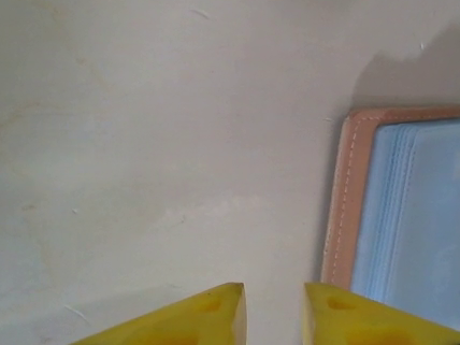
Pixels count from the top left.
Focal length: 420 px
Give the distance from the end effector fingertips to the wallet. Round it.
approximately 4 inches
